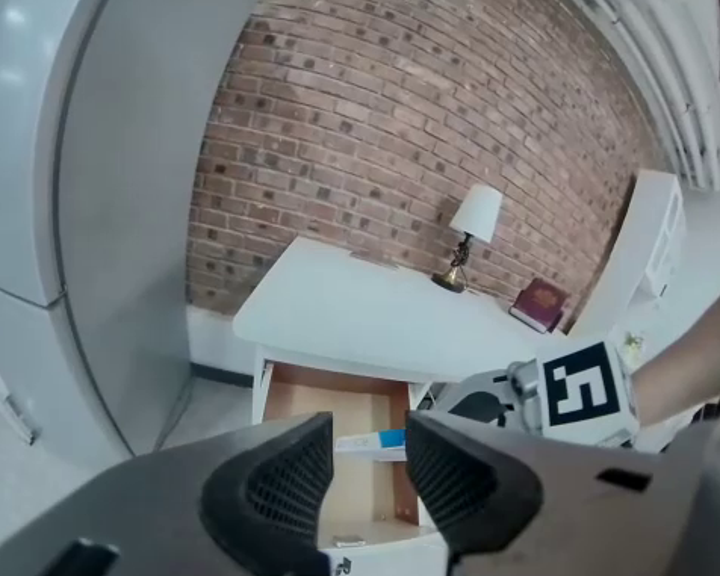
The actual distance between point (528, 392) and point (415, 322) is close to 30.7 cm.
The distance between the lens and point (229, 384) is 94.7 cm.
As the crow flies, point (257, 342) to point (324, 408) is 28.1 cm.
